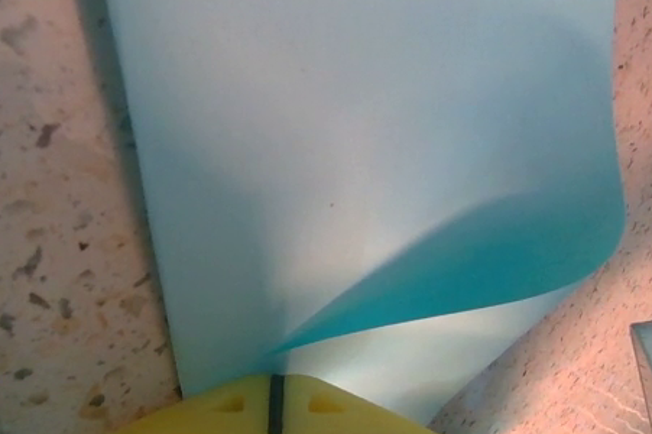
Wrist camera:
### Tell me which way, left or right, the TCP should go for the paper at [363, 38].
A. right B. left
A.

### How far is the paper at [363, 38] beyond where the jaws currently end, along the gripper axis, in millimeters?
11 millimeters

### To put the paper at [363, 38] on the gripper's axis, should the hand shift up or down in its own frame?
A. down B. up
B.

